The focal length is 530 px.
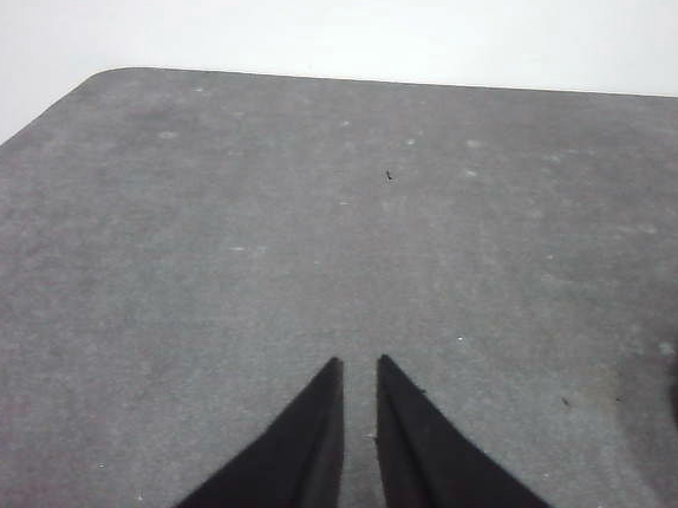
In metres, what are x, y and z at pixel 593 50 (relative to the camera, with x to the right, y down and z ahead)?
(0.330, -0.265, 0.682)

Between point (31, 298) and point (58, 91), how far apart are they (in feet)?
1.565

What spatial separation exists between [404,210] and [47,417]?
0.899 ft

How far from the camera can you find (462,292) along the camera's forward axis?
13.32 inches

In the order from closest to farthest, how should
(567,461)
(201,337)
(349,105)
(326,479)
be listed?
(326,479) → (567,461) → (201,337) → (349,105)

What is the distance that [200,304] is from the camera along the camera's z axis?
1.050ft

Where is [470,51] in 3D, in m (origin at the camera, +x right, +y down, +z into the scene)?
(0.169, -0.261, 0.680)

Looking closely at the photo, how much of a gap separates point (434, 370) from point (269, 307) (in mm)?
103

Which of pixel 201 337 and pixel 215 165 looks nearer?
pixel 201 337

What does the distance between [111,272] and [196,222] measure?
0.073 m

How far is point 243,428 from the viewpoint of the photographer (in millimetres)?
249

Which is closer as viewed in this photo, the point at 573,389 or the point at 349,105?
the point at 573,389

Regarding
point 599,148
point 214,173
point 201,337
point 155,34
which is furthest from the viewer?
point 155,34

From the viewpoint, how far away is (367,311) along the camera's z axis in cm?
32.0

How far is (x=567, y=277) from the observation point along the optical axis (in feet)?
1.170

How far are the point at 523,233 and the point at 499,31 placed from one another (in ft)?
1.247

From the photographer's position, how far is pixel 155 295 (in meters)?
0.325

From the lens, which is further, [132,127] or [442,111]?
[442,111]

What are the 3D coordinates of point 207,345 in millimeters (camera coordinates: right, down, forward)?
(-70, 49, 292)

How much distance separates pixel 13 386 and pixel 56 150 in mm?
283

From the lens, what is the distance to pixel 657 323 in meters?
0.321

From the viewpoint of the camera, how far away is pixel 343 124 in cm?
56.8

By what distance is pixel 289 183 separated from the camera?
45.1 centimetres
